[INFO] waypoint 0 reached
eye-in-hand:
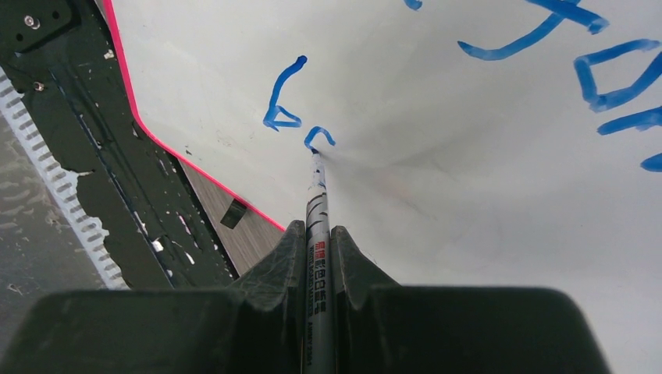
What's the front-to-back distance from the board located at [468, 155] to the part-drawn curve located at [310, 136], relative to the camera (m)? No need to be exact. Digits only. 0.04
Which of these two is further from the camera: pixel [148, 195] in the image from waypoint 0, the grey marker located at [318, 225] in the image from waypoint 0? pixel [148, 195] in the image from waypoint 0
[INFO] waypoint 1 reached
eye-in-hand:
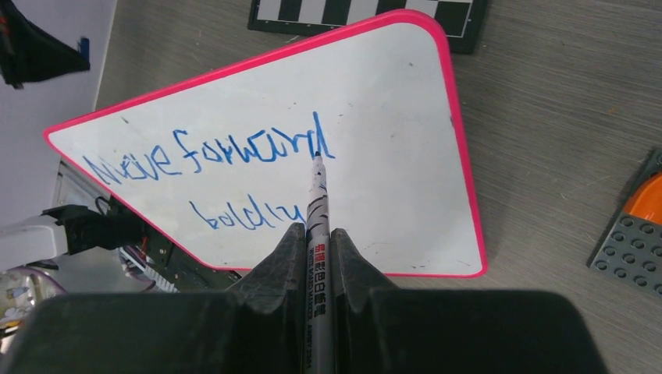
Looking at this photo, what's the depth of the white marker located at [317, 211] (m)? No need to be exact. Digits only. 0.15
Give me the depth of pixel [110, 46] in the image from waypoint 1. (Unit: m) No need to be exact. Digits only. 0.67
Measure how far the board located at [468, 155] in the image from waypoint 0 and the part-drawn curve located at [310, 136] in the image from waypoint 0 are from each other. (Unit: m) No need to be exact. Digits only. 0.08
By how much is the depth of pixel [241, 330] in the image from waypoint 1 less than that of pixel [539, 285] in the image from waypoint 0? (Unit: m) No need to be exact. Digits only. 0.13
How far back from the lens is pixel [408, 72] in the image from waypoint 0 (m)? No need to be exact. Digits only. 0.12
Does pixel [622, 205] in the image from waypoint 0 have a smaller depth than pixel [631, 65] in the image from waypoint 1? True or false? true
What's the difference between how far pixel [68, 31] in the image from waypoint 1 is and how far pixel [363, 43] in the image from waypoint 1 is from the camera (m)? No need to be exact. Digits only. 0.46
